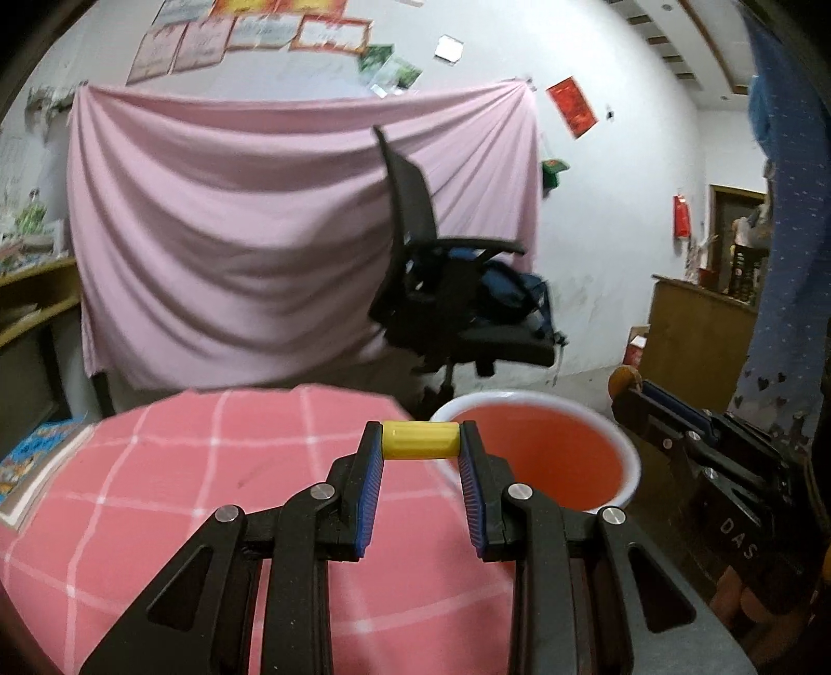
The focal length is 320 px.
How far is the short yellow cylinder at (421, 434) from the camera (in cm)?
11.8
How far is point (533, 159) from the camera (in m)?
1.130
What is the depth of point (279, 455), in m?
0.272
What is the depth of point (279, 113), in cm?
73.2
